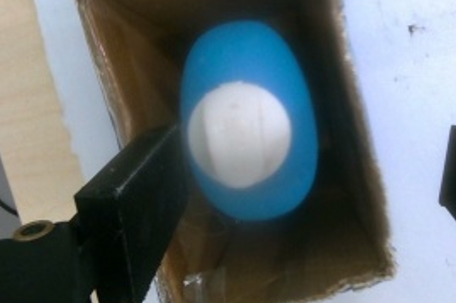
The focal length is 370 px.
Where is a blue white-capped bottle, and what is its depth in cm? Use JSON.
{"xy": [248, 121], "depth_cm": 11.2}
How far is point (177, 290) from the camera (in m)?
0.160
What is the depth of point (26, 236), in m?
0.065
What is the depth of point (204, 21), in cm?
23.8
